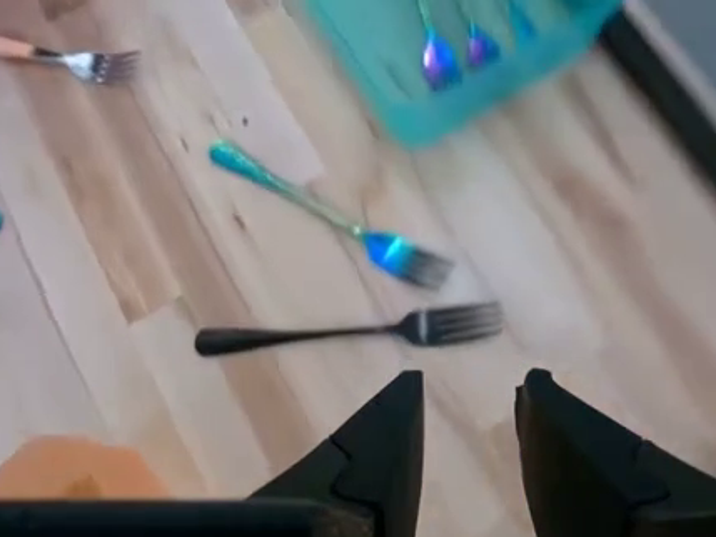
<question>How far do the fingertips need to slide left or right to match up with the blue fork seen at <321, 207>? I need it in centimetres.</question>
<answer>The lateral move that lines the hand up with the blue fork seen at <321, 207> is 8.0 centimetres left.</answer>
<question>How much more must the gripper move forward for its fingers to be level with the blue fork seen at <321, 207>? I need it in centimetres.</question>
<answer>Depth-wise, along the approach, the blue fork seen at <321, 207> lies in front of the fingers by 29.6 centimetres.</answer>
<question>Looking down from my wrist, is the black fork seen at <347, 331> off to my left?</question>
<answer>Yep.</answer>
<question>From the tips of the fingers, how far forward along the approach axis is the black fork seen at <347, 331>? I need it in centimetres.</question>
<answer>Looking down the gripper's axis, the fingertips are behind the black fork seen at <347, 331> by 24.6 centimetres.</answer>
